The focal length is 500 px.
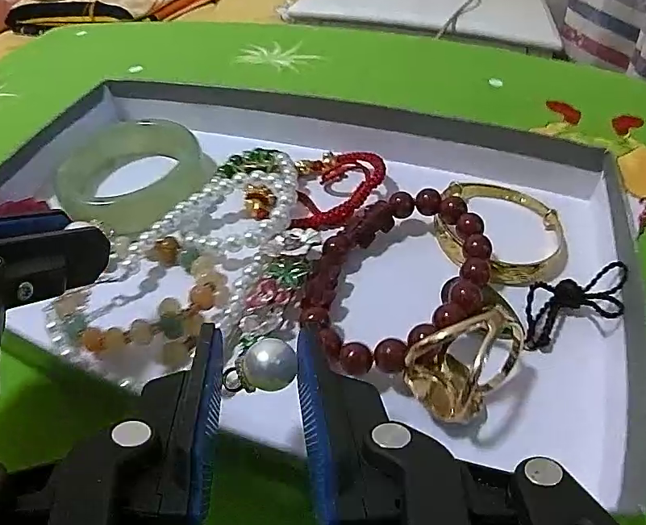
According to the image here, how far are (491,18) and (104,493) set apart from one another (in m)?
0.969

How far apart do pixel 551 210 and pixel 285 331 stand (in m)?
0.131

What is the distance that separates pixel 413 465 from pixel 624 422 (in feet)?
0.349

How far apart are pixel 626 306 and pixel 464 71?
226 mm

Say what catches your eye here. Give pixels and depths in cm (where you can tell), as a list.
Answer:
- gold bangle (508,235)
- tray (617,397): 14.8 cm

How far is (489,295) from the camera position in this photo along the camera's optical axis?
0.177 meters

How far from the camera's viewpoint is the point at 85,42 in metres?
0.407

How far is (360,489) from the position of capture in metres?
0.075

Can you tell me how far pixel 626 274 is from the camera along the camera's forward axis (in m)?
0.168

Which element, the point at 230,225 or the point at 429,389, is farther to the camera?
the point at 230,225

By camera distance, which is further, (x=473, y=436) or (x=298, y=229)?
(x=298, y=229)

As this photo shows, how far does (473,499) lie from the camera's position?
2.87 inches

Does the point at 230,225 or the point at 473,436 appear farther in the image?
the point at 230,225

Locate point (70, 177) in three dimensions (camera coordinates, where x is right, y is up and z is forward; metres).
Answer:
(-0.126, 0.041, 0.224)

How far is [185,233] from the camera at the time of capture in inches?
8.25

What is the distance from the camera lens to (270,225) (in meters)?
0.200

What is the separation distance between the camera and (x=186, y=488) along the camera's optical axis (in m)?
0.070

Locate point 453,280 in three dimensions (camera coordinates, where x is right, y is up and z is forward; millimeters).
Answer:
(49, -7, 183)
